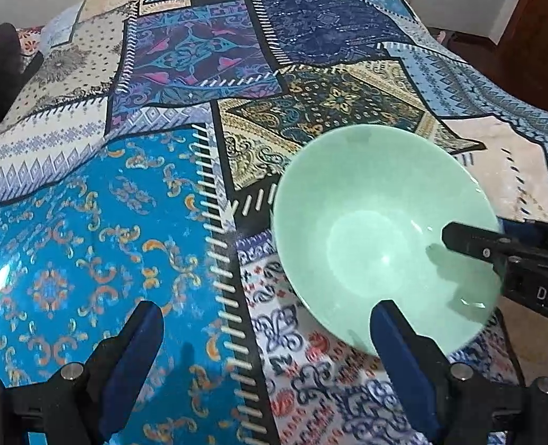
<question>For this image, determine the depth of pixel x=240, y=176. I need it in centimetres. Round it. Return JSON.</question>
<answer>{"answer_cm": 23}</answer>
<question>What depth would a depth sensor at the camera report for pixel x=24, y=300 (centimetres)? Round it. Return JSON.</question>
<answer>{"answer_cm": 17}</answer>
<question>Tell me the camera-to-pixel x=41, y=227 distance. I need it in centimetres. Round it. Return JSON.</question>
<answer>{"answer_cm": 21}</answer>
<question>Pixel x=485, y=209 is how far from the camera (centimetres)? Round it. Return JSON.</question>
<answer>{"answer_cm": 17}</answer>
